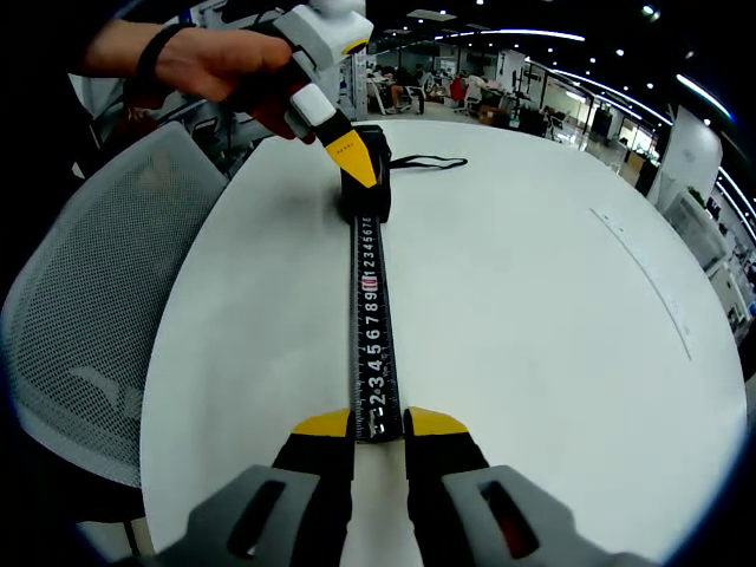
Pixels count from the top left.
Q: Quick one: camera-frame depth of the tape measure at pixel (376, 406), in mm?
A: About 114 millimeters.
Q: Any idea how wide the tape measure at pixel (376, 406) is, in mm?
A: It's about 24 millimeters across.
